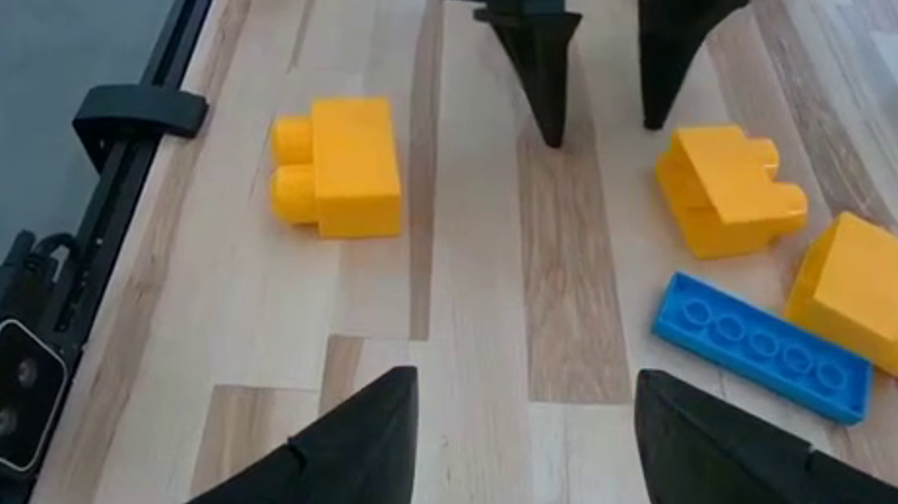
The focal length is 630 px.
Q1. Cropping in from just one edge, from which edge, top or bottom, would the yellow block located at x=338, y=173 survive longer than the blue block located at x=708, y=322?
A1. bottom

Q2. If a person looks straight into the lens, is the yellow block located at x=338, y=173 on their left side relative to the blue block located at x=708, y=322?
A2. no

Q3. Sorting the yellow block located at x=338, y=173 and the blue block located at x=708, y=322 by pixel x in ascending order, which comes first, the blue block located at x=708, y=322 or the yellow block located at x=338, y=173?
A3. the yellow block

